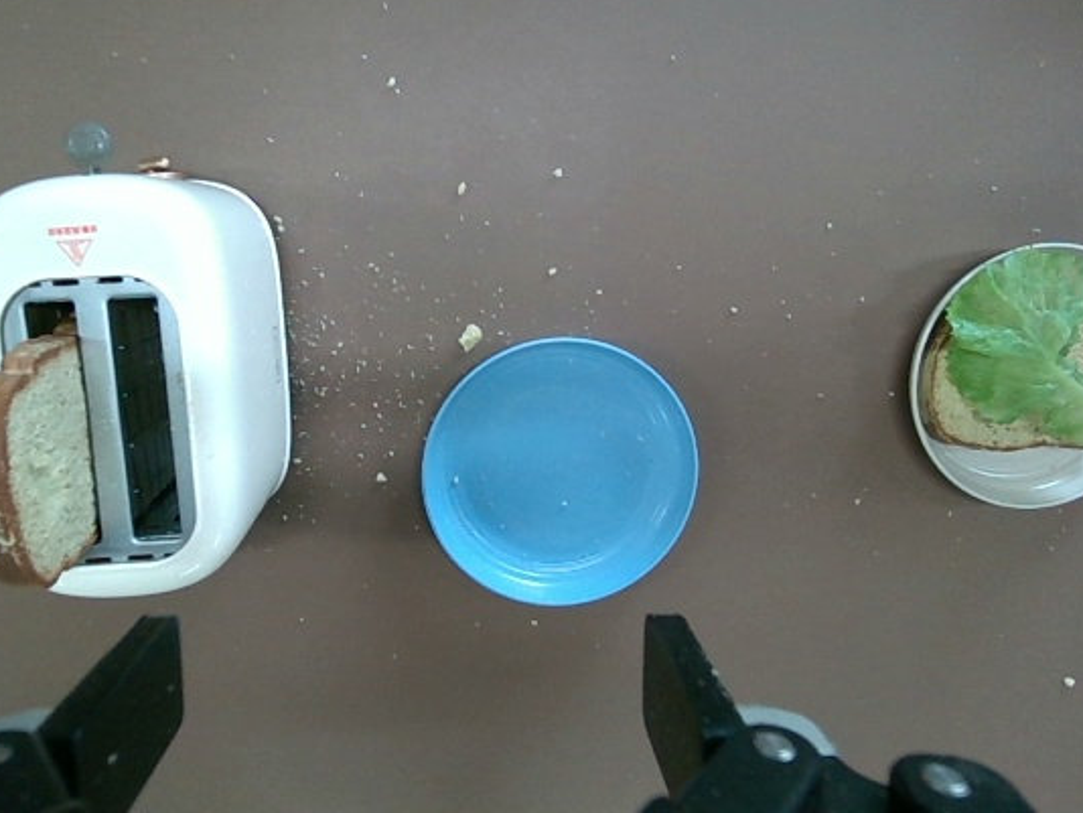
For this photo, is the ruffled lettuce leaf at 1019,315 or the white toaster at 159,260 closer to the camera?

The white toaster

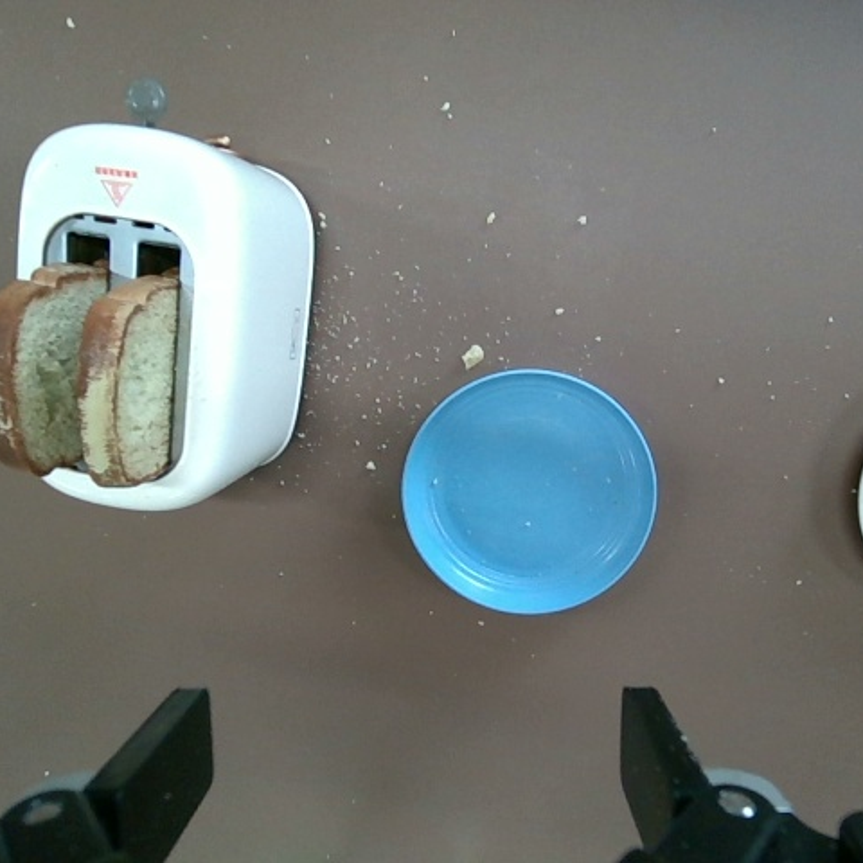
For this photo, is the blue plate at 531,475 or the toast slice at 31,331 closer to the camera?

The toast slice

